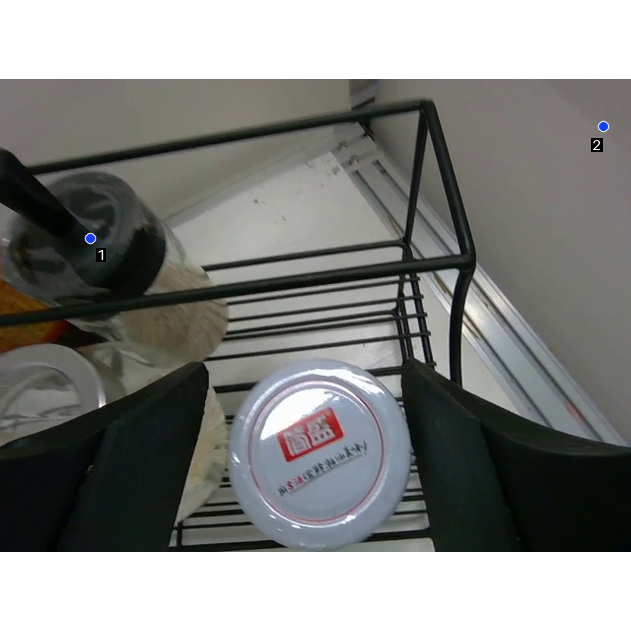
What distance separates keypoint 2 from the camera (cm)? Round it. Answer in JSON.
{"result_cm": 23}
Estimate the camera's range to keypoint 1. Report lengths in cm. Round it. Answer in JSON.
{"result_cm": 15}
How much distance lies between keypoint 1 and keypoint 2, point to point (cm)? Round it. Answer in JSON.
{"result_cm": 29}
